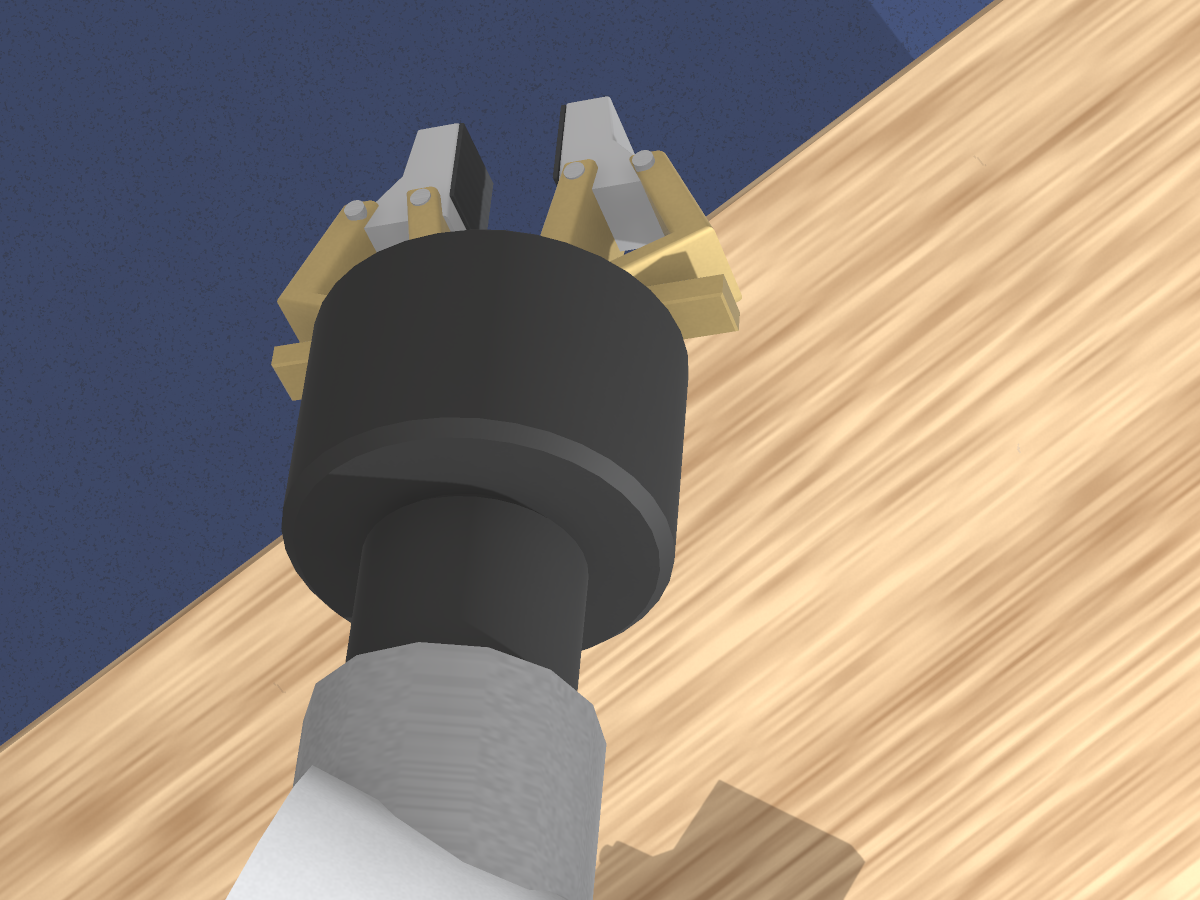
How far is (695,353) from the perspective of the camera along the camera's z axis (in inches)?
43.49

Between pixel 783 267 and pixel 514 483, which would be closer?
pixel 514 483

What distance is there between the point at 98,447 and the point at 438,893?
4.182ft

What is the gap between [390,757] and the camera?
607 mm

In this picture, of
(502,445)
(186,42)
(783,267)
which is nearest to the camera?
(502,445)

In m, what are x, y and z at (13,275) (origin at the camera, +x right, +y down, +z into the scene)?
(-0.315, -0.094, 1.836)

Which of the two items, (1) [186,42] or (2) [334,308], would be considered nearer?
(2) [334,308]

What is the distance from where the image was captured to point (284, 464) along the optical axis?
1828 mm

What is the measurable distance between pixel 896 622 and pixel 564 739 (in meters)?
0.488

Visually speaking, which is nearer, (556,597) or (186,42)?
(556,597)

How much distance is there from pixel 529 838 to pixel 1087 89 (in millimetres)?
569

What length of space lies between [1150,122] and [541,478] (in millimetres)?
511

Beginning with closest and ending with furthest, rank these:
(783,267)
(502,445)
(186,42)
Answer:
(502,445), (783,267), (186,42)

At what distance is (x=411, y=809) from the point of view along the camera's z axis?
599mm

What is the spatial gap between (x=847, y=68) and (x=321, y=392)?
120.9 cm

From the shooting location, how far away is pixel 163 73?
1.845 m

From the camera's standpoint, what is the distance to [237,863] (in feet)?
3.581

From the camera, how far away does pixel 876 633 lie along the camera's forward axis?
1.098 metres

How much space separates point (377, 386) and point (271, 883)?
0.392 feet

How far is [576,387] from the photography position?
2.141 feet

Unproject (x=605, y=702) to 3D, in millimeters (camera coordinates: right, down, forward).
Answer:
(2, 81, 1096)

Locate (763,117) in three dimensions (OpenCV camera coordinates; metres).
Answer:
(0.088, -0.179, 1.843)

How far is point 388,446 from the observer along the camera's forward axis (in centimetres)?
64.6
